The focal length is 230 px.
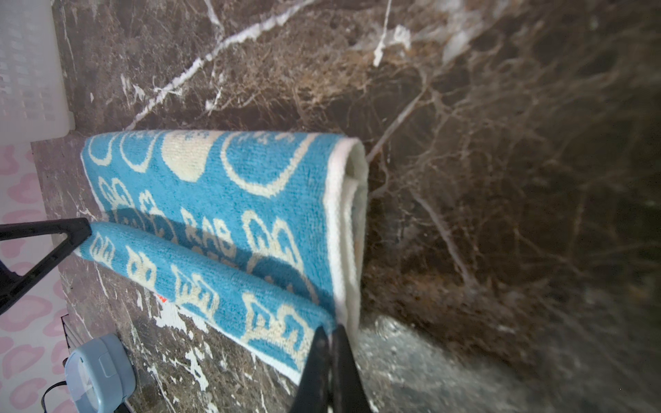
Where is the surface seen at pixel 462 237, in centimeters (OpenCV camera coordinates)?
(4.8, 1.0, 8.4)

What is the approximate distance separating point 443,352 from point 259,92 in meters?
0.143

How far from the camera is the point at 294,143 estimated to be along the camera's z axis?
0.090 m

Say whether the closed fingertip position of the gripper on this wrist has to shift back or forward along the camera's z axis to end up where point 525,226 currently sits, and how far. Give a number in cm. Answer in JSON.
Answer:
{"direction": "back", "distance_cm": 2.0}

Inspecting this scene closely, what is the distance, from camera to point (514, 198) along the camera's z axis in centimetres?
7.4

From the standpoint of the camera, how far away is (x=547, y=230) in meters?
0.071

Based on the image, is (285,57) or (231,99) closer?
(285,57)

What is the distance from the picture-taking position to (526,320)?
0.078 metres

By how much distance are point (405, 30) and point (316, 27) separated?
3.9 centimetres

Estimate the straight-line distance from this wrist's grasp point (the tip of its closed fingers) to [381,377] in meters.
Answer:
0.041

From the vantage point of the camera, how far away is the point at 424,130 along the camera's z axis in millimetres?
85

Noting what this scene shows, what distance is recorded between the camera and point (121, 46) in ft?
0.639

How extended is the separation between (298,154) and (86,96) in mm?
320

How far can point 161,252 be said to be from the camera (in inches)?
5.70

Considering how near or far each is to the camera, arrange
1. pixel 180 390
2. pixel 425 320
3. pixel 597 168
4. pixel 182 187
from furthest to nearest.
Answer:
pixel 180 390 → pixel 182 187 → pixel 425 320 → pixel 597 168

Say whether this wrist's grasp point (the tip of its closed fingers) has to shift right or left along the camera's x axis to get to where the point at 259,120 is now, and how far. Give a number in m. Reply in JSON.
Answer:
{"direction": "left", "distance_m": 0.037}

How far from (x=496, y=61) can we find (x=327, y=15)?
0.067 metres

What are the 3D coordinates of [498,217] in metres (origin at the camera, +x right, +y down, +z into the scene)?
(0.057, 0.003, 0.077)

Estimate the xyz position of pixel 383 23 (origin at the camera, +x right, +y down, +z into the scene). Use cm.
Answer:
(2.0, -6.4, 8.6)

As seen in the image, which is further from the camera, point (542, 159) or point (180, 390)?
point (180, 390)

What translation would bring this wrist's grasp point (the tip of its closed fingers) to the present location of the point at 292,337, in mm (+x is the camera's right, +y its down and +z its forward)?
(-15, 3, 7)

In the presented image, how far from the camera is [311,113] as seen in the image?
4.28 inches

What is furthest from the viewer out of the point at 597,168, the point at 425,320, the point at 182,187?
the point at 182,187

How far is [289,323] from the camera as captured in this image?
0.101m

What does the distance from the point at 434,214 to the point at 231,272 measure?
0.098 m

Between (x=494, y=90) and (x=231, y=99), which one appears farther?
(x=231, y=99)

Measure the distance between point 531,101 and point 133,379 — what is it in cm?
48.5
